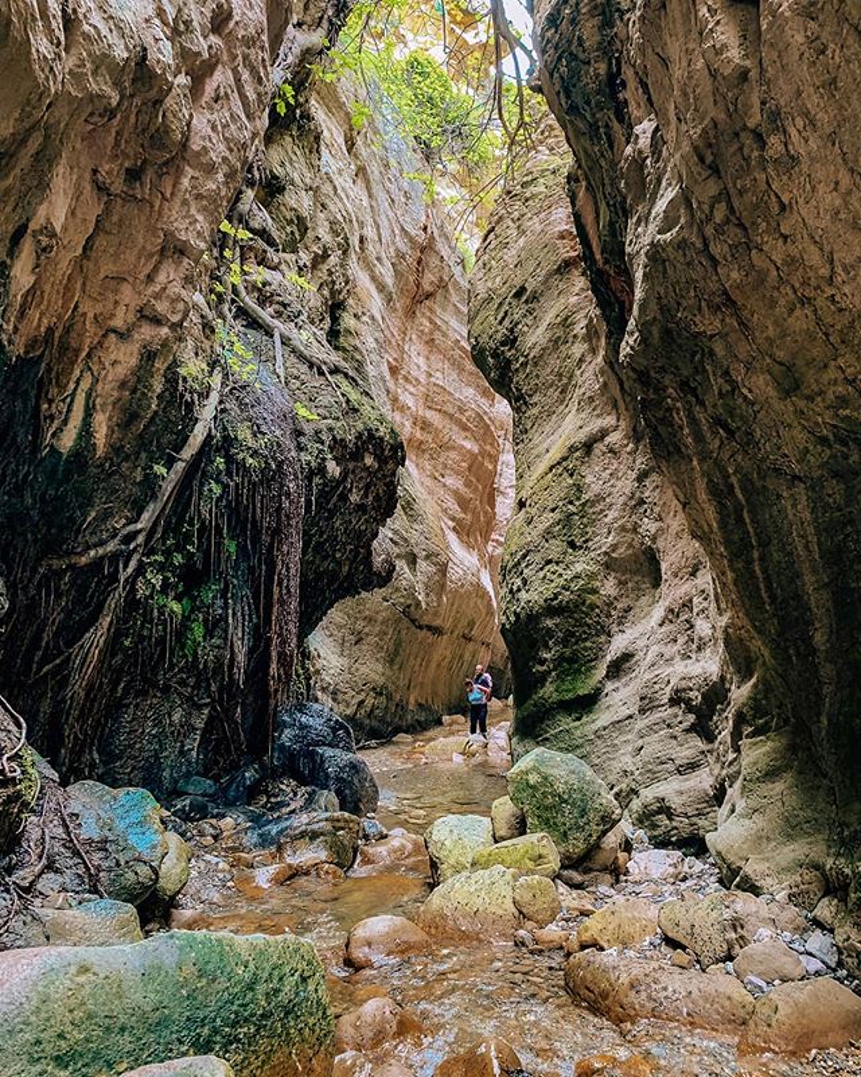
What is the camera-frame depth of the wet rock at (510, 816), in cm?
504.7
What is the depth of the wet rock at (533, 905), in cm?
393.9
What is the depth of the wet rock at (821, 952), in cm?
290.9
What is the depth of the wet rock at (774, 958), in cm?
287.3
